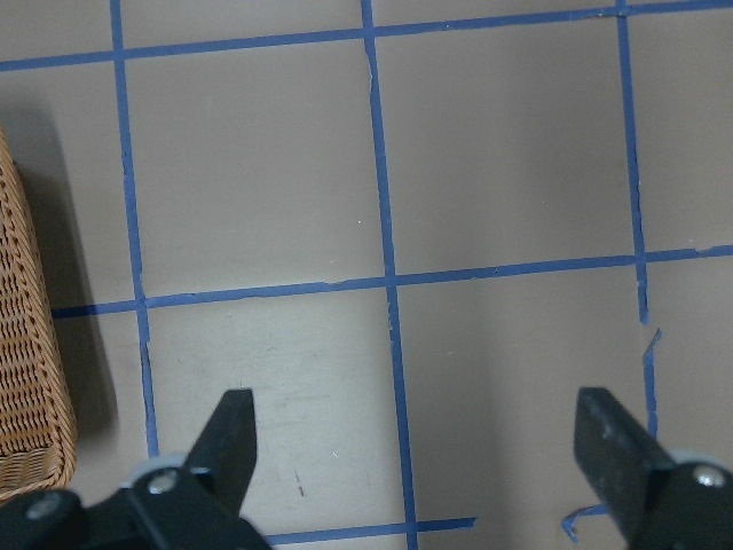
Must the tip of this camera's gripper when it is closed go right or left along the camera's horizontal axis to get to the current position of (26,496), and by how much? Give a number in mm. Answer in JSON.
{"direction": "left", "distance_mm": 73}

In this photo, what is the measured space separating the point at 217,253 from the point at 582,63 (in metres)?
0.394

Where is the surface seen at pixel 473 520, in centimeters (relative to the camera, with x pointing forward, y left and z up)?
(51.9, -9.5, -24.0)

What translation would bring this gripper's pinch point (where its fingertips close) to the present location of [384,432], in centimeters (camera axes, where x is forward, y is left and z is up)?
(35.8, 0.3, -11.5)

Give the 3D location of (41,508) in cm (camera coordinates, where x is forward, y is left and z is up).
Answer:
(9.1, 5.7, -4.0)

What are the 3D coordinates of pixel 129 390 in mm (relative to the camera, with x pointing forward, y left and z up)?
(515, 237, -113)

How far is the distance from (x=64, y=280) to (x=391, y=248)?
31.5 cm

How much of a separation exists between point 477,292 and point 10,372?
0.442 meters

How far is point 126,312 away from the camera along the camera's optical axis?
0.514 metres

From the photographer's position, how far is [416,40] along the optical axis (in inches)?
20.08

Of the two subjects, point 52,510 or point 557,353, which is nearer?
point 52,510

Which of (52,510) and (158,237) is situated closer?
(52,510)

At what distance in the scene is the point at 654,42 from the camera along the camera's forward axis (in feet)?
1.672

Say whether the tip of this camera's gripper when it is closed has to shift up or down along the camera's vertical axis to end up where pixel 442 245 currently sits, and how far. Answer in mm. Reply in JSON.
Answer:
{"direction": "up", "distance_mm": 65}

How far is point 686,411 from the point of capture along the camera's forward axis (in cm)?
51.8

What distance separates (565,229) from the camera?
1.685 feet

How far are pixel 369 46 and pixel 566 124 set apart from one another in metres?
0.202

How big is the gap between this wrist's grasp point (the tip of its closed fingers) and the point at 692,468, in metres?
0.075

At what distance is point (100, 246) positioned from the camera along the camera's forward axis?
1.682ft

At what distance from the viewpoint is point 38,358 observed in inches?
17.76

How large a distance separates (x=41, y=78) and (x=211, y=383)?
13.13 inches

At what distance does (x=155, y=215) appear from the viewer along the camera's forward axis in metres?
0.512

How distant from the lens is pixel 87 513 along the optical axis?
9.9cm

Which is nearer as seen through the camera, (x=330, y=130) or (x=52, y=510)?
(x=52, y=510)

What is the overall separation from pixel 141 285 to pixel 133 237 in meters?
0.047
